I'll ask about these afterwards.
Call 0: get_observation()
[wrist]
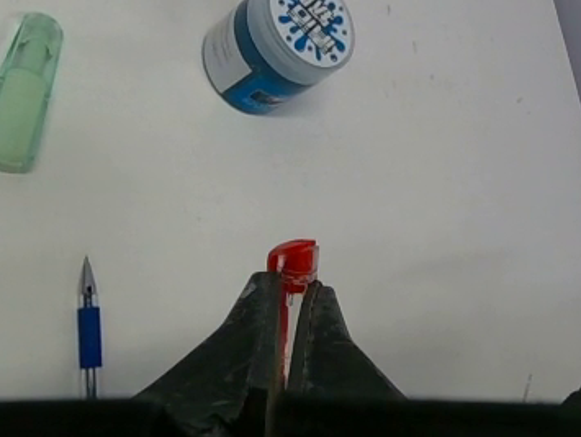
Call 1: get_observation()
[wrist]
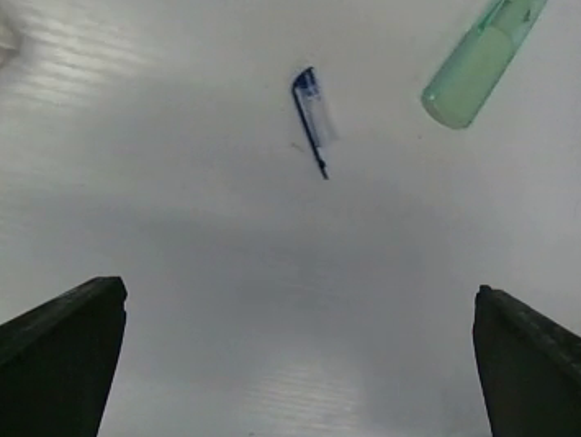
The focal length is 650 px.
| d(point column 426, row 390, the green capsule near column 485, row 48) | 0.175 m |
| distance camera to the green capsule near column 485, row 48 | 0.298 m |
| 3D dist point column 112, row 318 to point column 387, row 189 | 0.189 m |
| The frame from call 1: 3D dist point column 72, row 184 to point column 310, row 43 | 0.119 m |
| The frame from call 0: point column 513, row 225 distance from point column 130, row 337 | 0.364 m |
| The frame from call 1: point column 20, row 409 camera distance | 0.101 m |
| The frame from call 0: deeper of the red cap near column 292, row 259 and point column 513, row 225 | point column 513, row 225 |
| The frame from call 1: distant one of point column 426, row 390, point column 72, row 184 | point column 426, row 390 |
